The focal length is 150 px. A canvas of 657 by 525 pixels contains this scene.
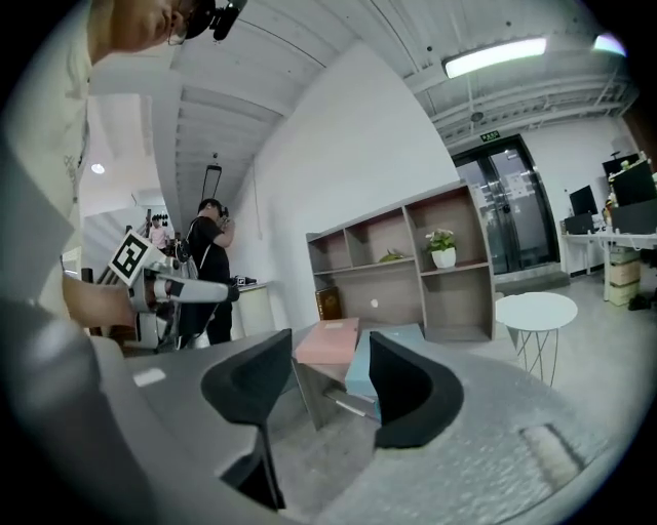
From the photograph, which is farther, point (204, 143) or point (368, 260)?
point (204, 143)

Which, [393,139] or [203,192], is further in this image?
[203,192]

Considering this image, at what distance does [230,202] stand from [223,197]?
10.77 inches

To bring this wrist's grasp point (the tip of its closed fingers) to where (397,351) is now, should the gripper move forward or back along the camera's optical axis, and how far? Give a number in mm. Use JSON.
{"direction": "back", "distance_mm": 38}

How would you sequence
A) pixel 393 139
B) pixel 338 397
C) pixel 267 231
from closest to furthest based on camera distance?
pixel 393 139 → pixel 338 397 → pixel 267 231

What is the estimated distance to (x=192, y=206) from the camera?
2.584 meters

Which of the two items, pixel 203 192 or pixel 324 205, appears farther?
pixel 203 192

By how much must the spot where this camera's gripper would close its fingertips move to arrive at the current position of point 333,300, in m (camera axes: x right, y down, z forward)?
(0.038, 0.227, 0.865)

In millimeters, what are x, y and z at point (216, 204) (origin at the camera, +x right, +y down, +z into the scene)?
(-1078, -509, 1258)

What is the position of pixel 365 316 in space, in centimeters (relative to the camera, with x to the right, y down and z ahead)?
(22.5, 35.3, 87.8)

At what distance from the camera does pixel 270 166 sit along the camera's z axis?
1568 millimetres

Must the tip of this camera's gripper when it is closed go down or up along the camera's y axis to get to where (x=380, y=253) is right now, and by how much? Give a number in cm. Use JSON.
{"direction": "up", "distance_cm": 7.2}

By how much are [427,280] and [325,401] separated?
964 millimetres

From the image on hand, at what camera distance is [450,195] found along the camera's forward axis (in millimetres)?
479

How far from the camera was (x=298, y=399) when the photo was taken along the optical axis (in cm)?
83.6

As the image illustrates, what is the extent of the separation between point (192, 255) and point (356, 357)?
1.343m

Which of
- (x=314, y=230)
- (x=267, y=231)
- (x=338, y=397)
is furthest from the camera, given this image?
(x=267, y=231)

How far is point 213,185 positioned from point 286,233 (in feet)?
5.140

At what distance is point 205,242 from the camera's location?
1.064m

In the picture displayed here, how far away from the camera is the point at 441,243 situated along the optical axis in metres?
0.488

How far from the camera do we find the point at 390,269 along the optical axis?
0.742 m

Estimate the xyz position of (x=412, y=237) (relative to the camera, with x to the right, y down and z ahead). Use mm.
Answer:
(319, -76, 545)

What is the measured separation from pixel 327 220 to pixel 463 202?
0.769 metres

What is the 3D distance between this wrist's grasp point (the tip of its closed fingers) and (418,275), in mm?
555

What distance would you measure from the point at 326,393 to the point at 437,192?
120.0cm

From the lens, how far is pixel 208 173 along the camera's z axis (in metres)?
1.560

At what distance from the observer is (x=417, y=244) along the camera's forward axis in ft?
1.894
